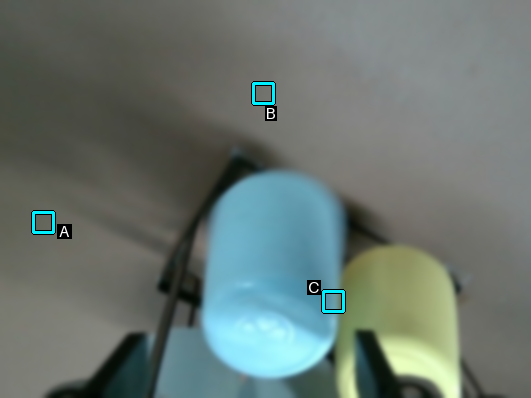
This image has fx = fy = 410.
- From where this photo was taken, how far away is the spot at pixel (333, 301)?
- 18.5 centimeters
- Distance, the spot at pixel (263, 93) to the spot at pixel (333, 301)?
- 16.1 centimeters
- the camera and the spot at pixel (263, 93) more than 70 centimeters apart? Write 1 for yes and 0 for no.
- 0
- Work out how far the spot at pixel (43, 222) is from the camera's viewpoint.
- 32.3 centimeters
